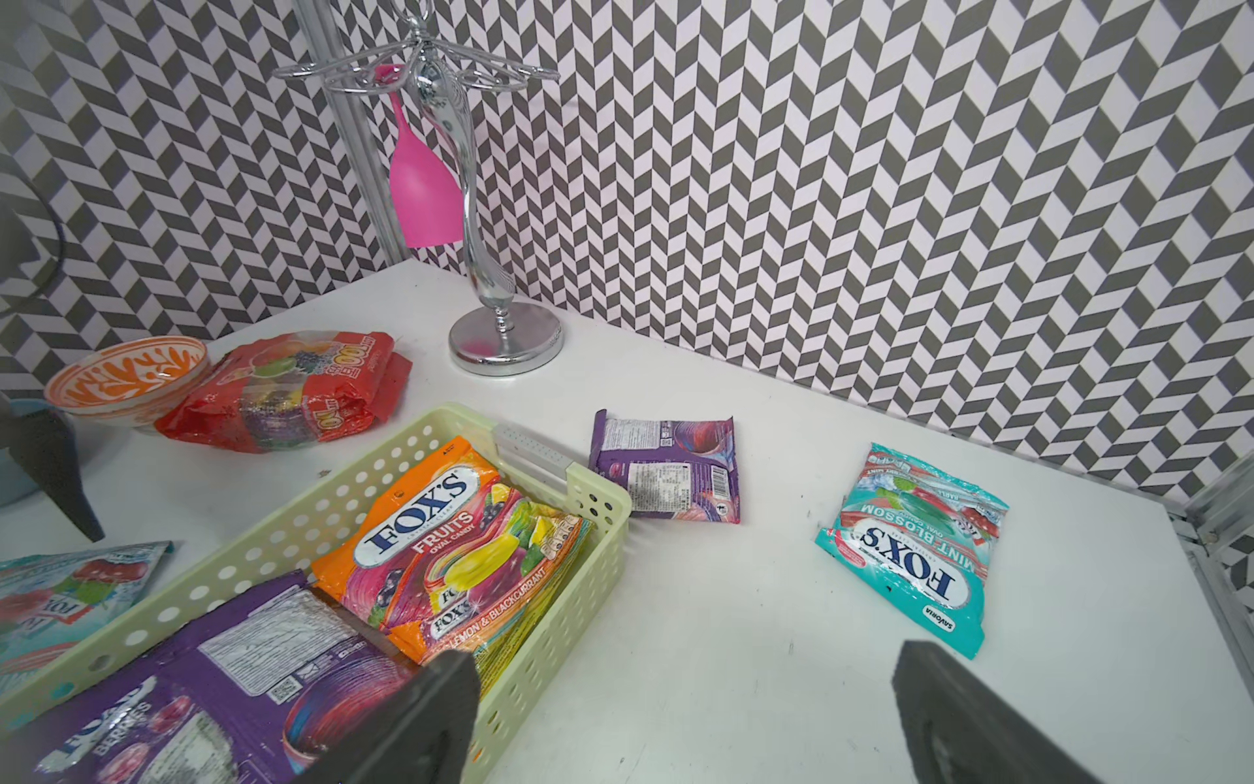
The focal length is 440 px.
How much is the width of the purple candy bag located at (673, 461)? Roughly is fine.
about 15 cm
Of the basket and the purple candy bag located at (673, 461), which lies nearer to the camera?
the basket
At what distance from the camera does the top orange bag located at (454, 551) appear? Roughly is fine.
about 34 cm
